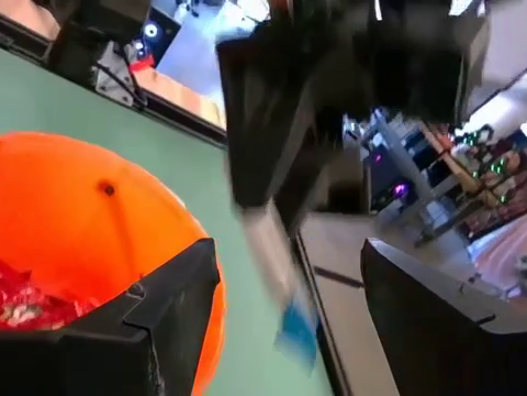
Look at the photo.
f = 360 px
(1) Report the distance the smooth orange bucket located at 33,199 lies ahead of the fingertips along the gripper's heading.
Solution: Approx. 5.2 inches
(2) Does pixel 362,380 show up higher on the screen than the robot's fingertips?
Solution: No
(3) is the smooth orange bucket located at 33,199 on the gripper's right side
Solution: No
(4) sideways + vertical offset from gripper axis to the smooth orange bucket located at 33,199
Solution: Left 6.7 inches; down 1.3 inches
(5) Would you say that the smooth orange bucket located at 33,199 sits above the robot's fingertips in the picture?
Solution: Yes
